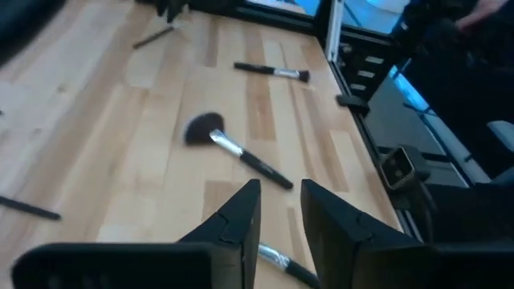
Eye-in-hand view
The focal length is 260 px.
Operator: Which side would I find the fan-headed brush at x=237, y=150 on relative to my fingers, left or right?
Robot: left
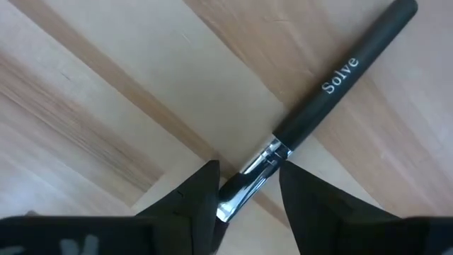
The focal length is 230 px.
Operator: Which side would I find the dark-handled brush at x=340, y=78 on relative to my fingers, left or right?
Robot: right
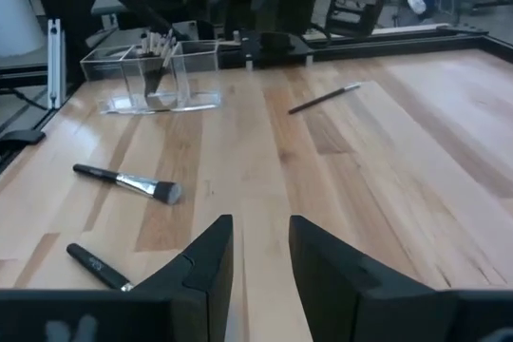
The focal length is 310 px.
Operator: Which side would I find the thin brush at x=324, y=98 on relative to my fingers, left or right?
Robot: right
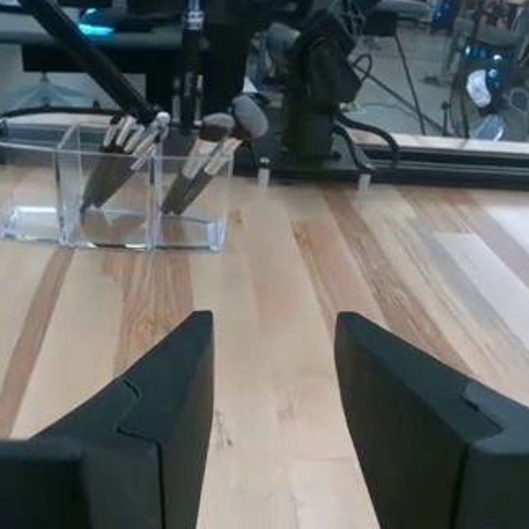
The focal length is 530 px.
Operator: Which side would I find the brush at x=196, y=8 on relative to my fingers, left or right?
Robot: left
